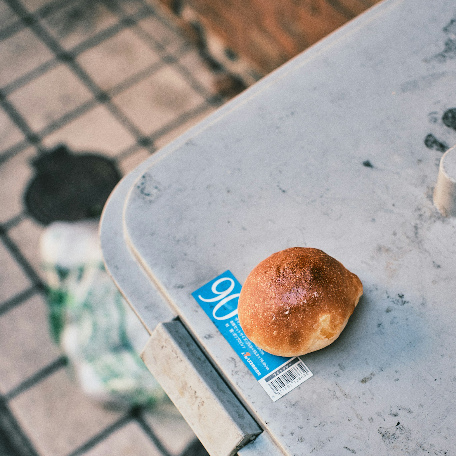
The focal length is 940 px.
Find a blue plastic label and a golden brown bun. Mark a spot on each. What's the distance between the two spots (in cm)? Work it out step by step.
Blue plastic label: pixel (246, 350), depth ≈ 78.7 cm
Golden brown bun: pixel (296, 302), depth ≈ 75.5 cm
Gap in the image plane ≈ 5.8 cm
Depth gap = 78.7 - 75.5 = 3.2 cm
Distance = √(gap in the image plane² + depth gap²) = √(5.8² + 3.2²) = 6.6 cm
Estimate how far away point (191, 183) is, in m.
0.837
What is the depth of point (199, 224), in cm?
82.2
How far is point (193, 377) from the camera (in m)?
0.786
